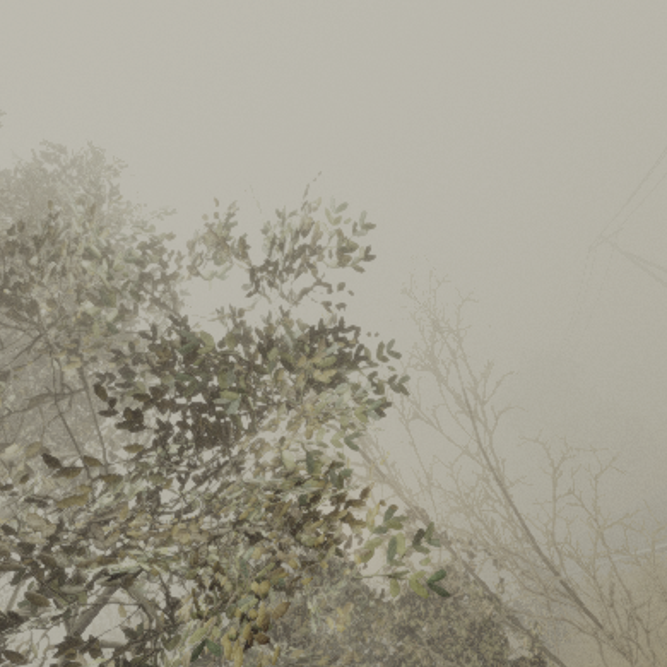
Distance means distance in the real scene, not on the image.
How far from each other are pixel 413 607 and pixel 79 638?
732 cm

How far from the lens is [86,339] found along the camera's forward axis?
512 centimetres

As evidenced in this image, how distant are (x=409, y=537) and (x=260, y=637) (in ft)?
30.1

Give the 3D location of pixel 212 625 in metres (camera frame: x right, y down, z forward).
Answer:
(-0.84, 1.91, 3.94)

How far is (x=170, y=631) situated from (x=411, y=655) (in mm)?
6001

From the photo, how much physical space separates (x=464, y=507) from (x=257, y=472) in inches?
311

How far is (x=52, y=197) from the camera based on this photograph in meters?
8.39

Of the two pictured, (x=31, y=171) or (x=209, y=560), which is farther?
(x=31, y=171)

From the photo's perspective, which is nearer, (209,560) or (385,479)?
(209,560)

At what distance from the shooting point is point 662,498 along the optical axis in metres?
34.1

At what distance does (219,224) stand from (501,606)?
9142mm

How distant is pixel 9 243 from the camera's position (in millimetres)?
4589

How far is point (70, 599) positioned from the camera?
4584 millimetres

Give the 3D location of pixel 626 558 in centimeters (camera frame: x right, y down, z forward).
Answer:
(1408, 1056, 2948)

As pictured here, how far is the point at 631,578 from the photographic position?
76.7ft

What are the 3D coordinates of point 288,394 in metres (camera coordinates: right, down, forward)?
(-0.40, 0.46, 4.62)

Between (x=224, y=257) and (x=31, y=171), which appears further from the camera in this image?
(x=31, y=171)

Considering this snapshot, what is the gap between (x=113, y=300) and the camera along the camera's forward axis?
4.36 m

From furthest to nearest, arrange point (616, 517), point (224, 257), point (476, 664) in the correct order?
point (616, 517), point (476, 664), point (224, 257)

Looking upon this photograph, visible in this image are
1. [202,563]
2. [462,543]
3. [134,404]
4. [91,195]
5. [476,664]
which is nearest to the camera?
[202,563]
